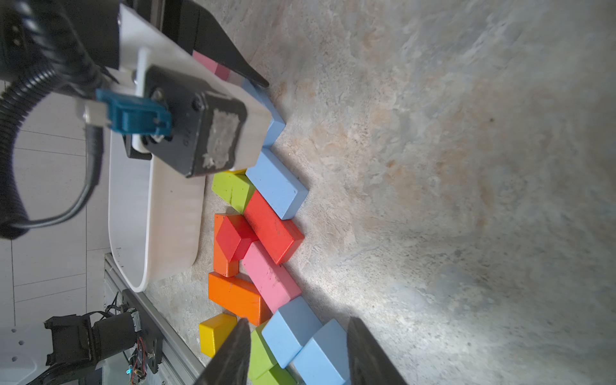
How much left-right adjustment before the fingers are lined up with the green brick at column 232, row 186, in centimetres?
6.9 centimetres left.

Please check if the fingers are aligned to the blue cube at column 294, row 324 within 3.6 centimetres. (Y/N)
N.

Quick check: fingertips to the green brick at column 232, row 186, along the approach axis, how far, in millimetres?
About 140 millimetres along the axis.

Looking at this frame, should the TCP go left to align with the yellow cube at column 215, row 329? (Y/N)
Y.

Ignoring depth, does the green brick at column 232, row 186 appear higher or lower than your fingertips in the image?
In the image, the green brick at column 232, row 186 appears higher than the fingertips.

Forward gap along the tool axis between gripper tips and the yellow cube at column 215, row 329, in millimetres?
Looks like 83 millimetres.

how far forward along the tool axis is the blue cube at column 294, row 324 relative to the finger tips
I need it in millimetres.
About 45 millimetres.

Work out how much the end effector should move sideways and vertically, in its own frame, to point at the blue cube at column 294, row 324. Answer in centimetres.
Go 0.4 centimetres left and 5.9 centimetres down.

